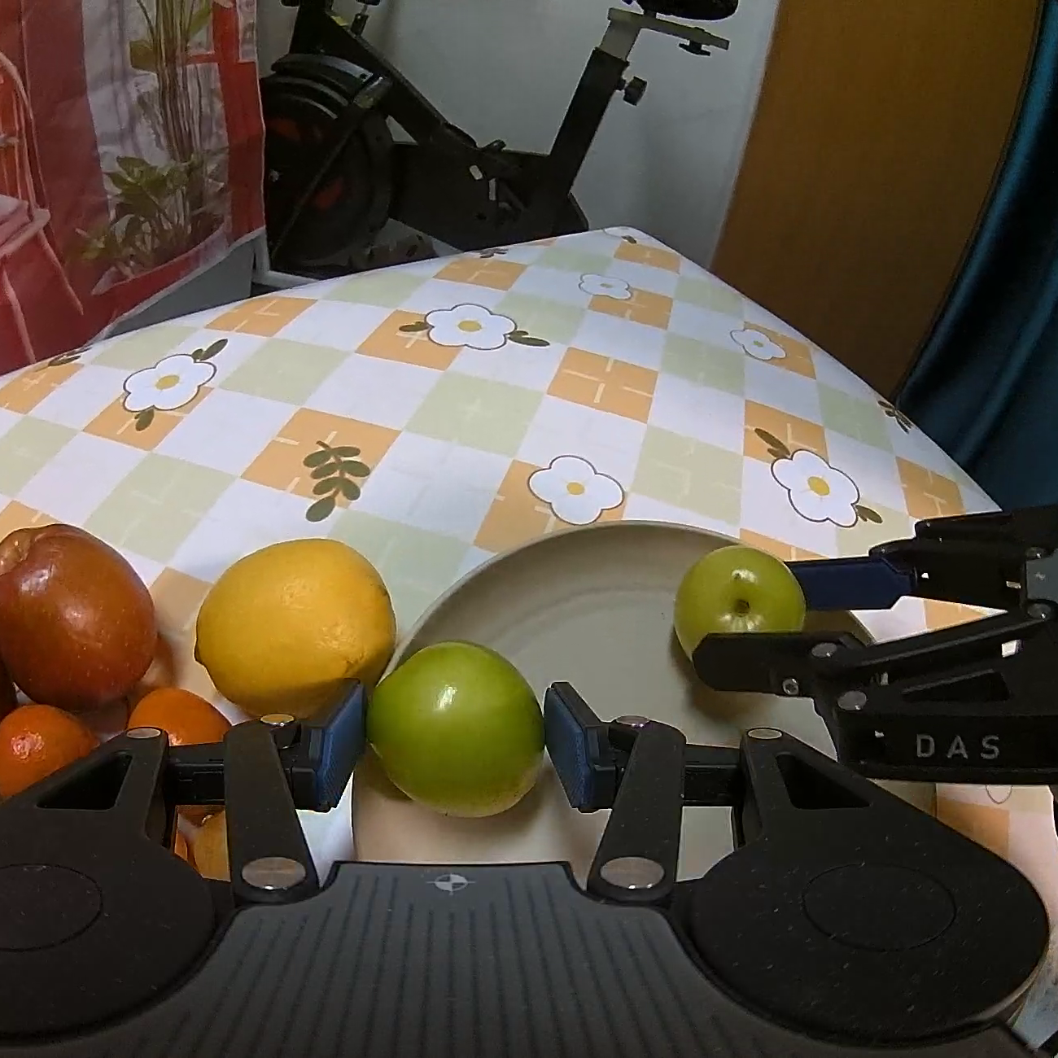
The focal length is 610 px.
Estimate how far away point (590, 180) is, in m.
1.169
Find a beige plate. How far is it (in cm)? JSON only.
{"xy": [596, 561], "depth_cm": 22.2}
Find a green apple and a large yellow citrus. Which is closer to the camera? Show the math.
Green apple: pixel (456, 727), depth ≈ 13.5 cm
Large yellow citrus: pixel (294, 623), depth ≈ 16.5 cm
Compare the depths: 13.5 < 16.5
Answer: green apple
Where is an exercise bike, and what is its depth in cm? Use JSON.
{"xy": [465, 163], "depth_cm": 83.3}
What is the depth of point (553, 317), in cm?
36.9
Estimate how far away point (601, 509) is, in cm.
26.3
